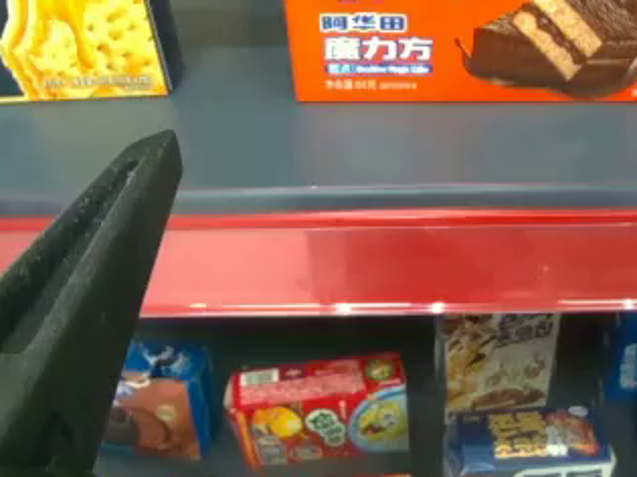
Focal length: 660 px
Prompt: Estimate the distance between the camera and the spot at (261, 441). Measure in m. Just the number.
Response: 0.535

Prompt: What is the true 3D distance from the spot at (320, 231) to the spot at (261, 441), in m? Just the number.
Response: 0.331

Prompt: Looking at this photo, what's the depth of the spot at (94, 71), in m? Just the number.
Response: 0.311

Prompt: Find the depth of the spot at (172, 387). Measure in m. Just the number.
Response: 0.529

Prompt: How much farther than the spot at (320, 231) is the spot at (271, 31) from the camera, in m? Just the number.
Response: 0.114

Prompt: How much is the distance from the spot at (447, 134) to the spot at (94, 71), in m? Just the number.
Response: 0.163

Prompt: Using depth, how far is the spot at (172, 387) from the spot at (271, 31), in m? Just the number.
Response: 0.293

